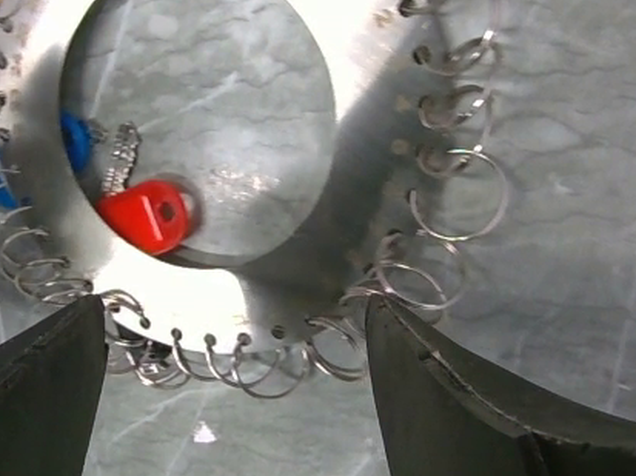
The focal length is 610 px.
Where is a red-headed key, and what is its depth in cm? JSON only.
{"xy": [148, 214], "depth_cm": 18.3}
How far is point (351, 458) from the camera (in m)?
0.19
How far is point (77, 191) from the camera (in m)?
0.19
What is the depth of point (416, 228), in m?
0.16
